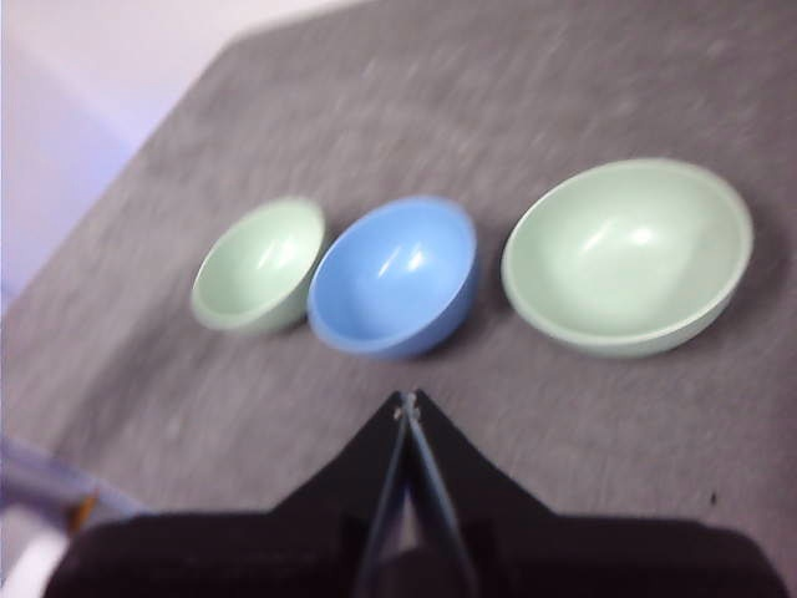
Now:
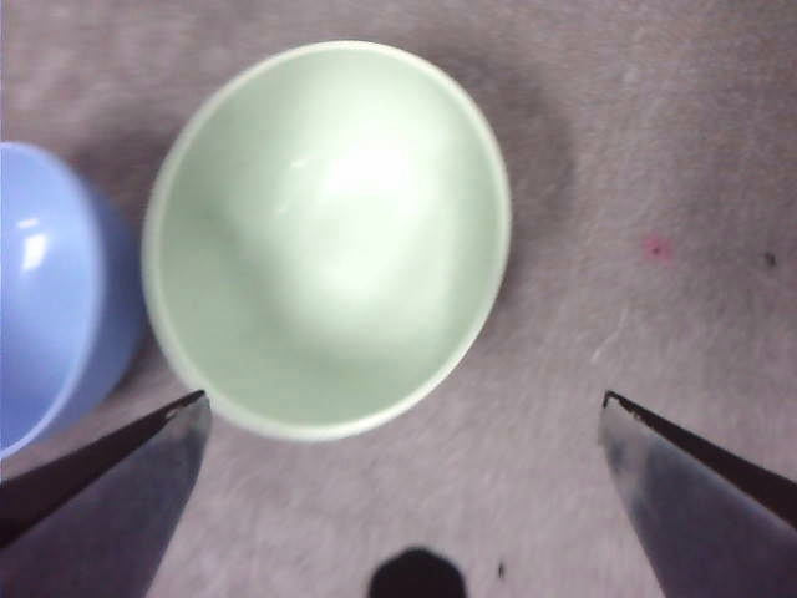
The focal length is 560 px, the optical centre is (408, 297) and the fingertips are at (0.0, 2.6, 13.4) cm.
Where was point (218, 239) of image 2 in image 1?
[535, 265]
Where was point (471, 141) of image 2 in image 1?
[725, 218]
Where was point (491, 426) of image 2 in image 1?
[715, 403]
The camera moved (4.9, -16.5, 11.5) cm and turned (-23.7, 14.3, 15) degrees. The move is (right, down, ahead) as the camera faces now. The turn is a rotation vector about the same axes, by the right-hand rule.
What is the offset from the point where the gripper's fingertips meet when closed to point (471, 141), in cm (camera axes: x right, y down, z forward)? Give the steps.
Match in image 1: (725, 218)
Lens distortion: small
With the camera's turn undone = (725, 218) rotated by (23.7, -14.3, -15) degrees = (536, -97)
Disparity in y = -97 - 141 = -238 px
Pixels from centre = -97 - 297 = -394 px
Depth = (focal length · move down - pixels from centre · move ahead) / disparity = (560 · (-16.5) - (-394) · 11.5) / (-238) = (-9240 - (-4531)) / (-238) = -4709 / (-238) = 19.8 cm
Right of the camera = (x - centre x) · depth / focal length = (471 - 408) · 19.8 / 560 = 2.2 cm
Down from the camera = (y - centre y) · depth / focal length = (141 - 297) · 19.8 / 560 = -5.5 cm
From the fingertips = (right, down, depth) - fingertips = (2.2, -5.5, 19.8) - (0.0, 2.6, 13.4) = (2.2, -8.1, 6.4) cm
Is that point where the fingertips would close? no
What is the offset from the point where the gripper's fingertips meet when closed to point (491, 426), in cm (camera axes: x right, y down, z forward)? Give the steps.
Match in image 1: (715, 403)
Lens distortion: small
With the camera's turn undone = (715, 403) rotated by (23.7, -14.3, -15) degrees = (545, 109)
Disparity in y = 109 - 426 = -317 px
Pixels from centre = 109 - 297 = -188 px
Depth = (focal length · move down - pixels from centre · move ahead) / disparity = (560 · (-16.5) - (-188) · 11.5) / (-317) = (-9240 - (-2162)) / (-317) = -7078 / (-317) = 22.3 cm
Right of the camera = (x - centre x) · depth / focal length = (491 - 408) · 22.3 / 560 = 3.3 cm
Down from the camera = (y - centre y) · depth / focal length = (426 - 297) · 22.3 / 560 = 5.1 cm
From the fingertips = (right, down, depth) - fingertips = (3.3, 5.1, 22.3) - (0.0, 2.6, 13.4) = (3.3, 2.5, 8.9) cm
Is that point where the fingertips would close? no
